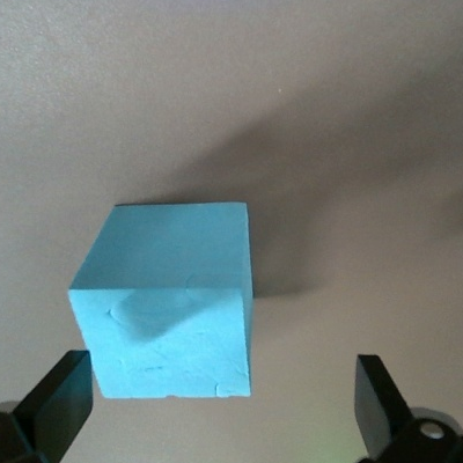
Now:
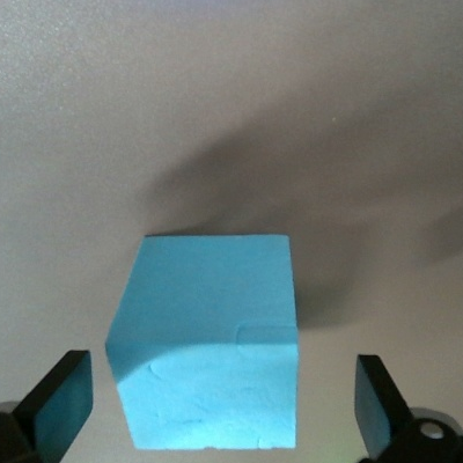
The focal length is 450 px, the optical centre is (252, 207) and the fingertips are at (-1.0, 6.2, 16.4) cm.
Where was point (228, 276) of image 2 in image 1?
[186, 236]
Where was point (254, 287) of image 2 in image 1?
[208, 244]
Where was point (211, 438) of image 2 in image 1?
[172, 386]
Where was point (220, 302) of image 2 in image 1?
[175, 256]
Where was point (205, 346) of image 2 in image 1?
[158, 291]
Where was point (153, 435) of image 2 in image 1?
[119, 383]
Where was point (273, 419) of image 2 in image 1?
[227, 366]
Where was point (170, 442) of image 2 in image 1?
[135, 391]
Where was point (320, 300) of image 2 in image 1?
[281, 268]
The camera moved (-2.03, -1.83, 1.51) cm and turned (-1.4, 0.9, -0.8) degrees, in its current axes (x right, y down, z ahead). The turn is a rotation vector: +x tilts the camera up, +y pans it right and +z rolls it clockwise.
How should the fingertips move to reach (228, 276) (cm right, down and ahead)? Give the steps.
In image 1: (186, 236)
Lens distortion: small
Without the rotation = (186, 236) rotated by (1.4, -0.9, 0.8) degrees = (179, 224)
Disparity in y = 224 - 276 = -52 px
Pixels from centre = 224 - 207 = 17 px
Depth = (focal length · move down - pixels from centre · move ahead) / disparity = (450 · (-1.83) - 17 · 1.51) / (-52) = (-823.5 - 25.67) / (-52) = -849.17 / (-52) = 16.3 cm
Right of the camera = (x - centre x) · depth / focal length = (228 - 252) · 16.3 / 450 = -0.9 cm
Down from the camera = (y - centre y) · depth / focal length = (276 - 207) · 16.3 / 450 = 2.5 cm
Offset = (right, down, depth) - fingertips = (-0.9, 2.5, 16.3) - (-1.0, 6.2, 16.4) = (0.1, -3.7, -0.1) cm
Would closing now pinch that exact spot? no
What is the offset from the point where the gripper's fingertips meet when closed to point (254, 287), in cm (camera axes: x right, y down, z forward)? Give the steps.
In image 1: (208, 244)
Lens distortion: small
Without the rotation = (208, 244) rotated by (1.4, -0.9, 0.8) degrees = (200, 232)
Disparity in y = 232 - 287 = -55 px
Pixels from centre = 232 - 207 = 25 px
Depth = (focal length · move down - pixels from centre · move ahead) / disparity = (450 · (-1.83) - 25 · 1.51) / (-55) = (-823.5 - 37.75) / (-55) = -861.25 / (-55) = 15.7 cm
Right of the camera = (x - centre x) · depth / focal length = (254 - 252) · 15.7 / 450 = 0.1 cm
Down from the camera = (y - centre y) · depth / focal length = (287 - 207) · 15.7 / 450 = 2.8 cm
Offset = (right, down, depth) - fingertips = (0.1, 2.8, 15.7) - (-1.0, 6.2, 16.4) = (1.1, -3.4, -0.7) cm
Would closing now pinch that exact spot? no
